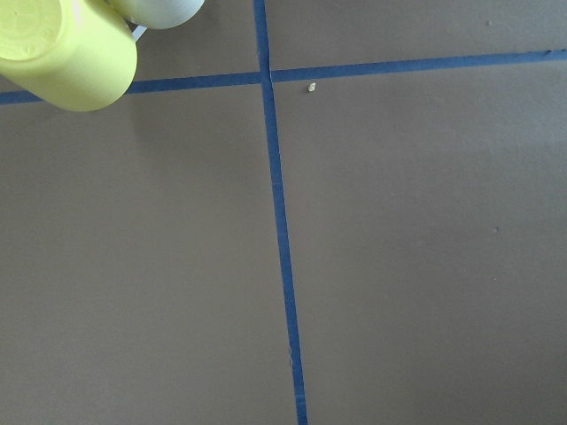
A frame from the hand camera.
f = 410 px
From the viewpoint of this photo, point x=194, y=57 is 0.349m away.
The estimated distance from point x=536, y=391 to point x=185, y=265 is 0.381m.
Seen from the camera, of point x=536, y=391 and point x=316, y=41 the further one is point x=536, y=391.
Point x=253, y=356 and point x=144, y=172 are 0.197m apart.
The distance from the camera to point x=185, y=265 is 0.372m.
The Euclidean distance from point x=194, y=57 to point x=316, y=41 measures 0.106m.
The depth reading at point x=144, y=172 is 0.358m.
